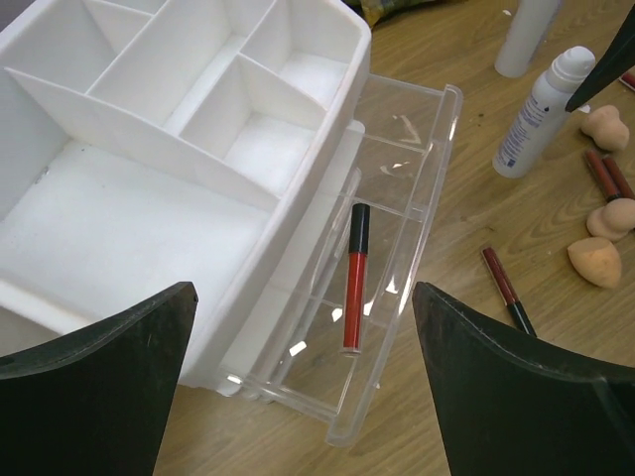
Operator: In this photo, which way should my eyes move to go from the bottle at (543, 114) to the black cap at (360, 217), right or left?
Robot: Left.
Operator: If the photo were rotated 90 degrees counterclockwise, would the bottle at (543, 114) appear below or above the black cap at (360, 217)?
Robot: Above.
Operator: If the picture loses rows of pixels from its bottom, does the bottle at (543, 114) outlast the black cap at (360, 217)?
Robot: Yes.
